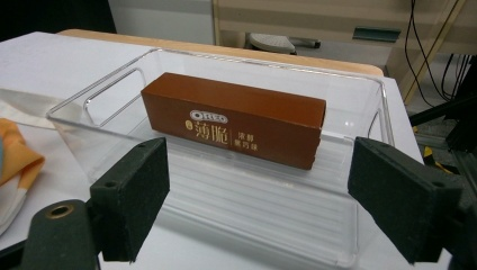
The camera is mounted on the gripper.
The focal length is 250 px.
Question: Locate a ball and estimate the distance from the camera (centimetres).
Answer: Ball not visible.

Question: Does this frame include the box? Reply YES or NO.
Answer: YES.

